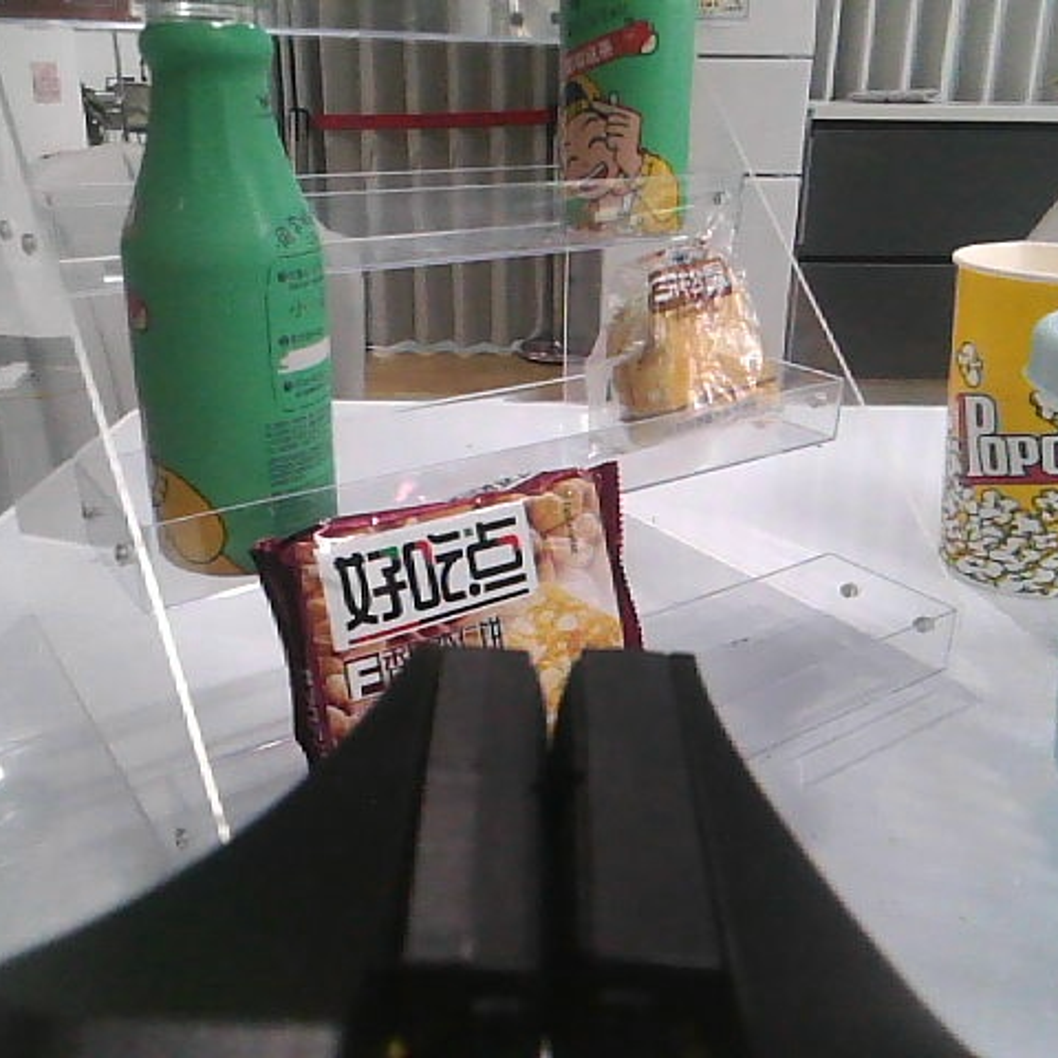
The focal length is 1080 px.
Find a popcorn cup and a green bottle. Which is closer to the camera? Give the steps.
Popcorn cup: at (1006, 512), depth ≈ 58.4 cm
Green bottle: at (223, 254), depth ≈ 34.4 cm
Compare the depths: 34.4 < 58.4
Closer: green bottle
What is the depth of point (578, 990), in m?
0.069
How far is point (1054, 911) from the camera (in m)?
0.372
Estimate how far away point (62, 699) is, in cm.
49.2
